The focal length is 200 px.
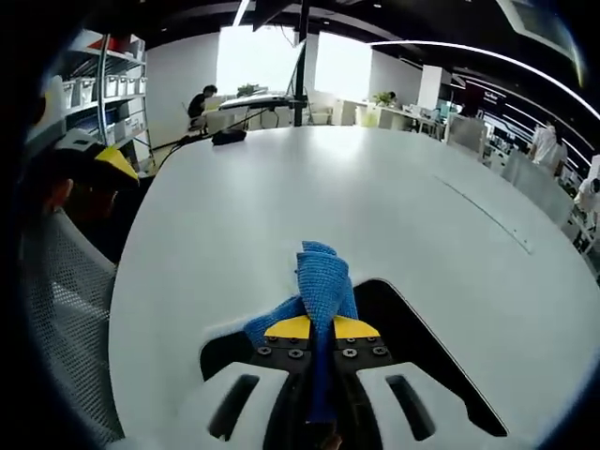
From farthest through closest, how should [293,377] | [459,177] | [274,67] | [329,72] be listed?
[329,72] → [274,67] → [459,177] → [293,377]

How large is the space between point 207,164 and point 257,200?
198 millimetres

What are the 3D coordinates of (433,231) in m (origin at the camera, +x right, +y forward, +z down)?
(0.156, 0.218, 0.004)

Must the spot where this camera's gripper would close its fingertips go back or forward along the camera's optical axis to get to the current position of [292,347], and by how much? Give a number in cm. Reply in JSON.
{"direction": "back", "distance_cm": 5.7}

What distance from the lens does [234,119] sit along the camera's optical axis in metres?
2.098

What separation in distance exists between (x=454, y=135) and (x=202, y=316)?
7.073ft

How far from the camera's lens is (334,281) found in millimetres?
108

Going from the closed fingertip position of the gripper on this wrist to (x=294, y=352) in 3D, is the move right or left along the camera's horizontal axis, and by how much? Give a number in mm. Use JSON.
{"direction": "left", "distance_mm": 18}

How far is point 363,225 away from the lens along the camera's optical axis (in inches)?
8.59

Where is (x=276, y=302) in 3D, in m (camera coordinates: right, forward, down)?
(-0.026, 0.140, 0.056)

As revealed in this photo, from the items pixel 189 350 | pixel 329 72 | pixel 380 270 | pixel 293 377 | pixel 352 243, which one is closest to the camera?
pixel 293 377

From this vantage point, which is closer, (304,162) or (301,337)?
(301,337)

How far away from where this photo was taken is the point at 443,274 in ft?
0.538

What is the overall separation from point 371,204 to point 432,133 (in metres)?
3.989

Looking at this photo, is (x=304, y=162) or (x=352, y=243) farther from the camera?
(x=304, y=162)

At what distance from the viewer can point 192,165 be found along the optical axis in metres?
0.351

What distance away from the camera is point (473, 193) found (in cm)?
34.1

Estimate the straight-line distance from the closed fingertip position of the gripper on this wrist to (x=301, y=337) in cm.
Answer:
5.2

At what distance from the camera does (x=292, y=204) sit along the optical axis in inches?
9.51

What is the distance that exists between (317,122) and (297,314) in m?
4.865

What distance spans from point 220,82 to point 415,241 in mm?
4328

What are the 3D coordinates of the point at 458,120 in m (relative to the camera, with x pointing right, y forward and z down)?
(1.417, 1.283, -1.032)

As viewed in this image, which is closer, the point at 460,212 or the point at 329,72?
the point at 460,212

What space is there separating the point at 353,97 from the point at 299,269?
512.5cm

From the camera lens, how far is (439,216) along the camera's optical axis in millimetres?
247

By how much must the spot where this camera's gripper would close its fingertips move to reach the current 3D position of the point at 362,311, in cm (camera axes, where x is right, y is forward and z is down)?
(2.6, 0.5, 0.6)

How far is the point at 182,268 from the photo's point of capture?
155 millimetres
